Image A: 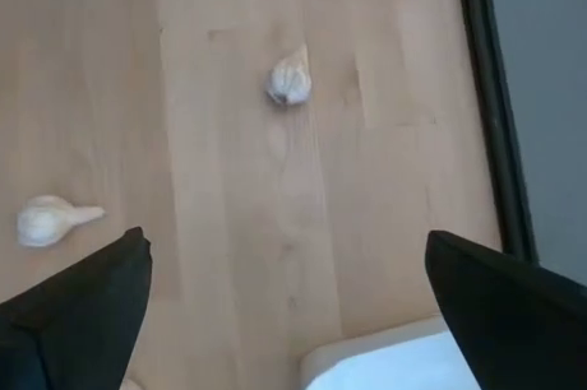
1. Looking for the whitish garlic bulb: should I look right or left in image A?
Left.
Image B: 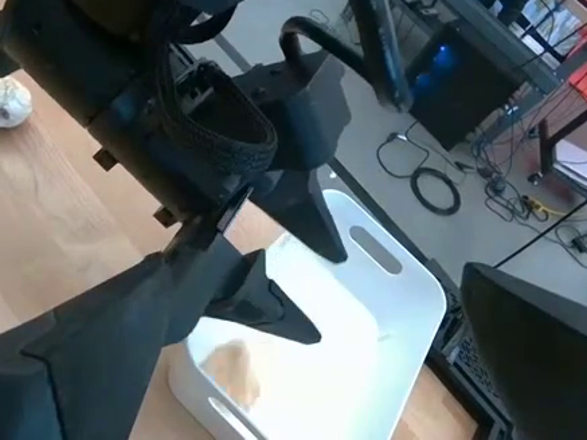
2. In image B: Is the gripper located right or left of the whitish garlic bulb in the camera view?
Right.
